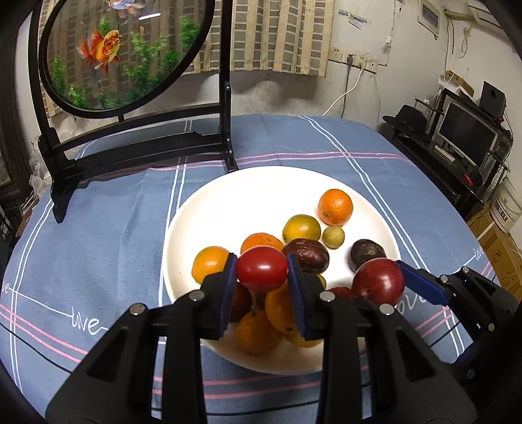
Width across the small red tomato @ column 261, row 268, please. Answer in cm.

2.9 cm.

From the white plate @ column 245, row 202, how far is the black stand @ column 111, row 161? Answer in cm.

25.5 cm.

What's the depth of the black stand @ column 111, row 161 in this frame? Answer in cm.

27.5 cm.

At what distance from the camera does the small red tomato @ column 261, row 268 appear? Answer in cm.

10.4 cm.

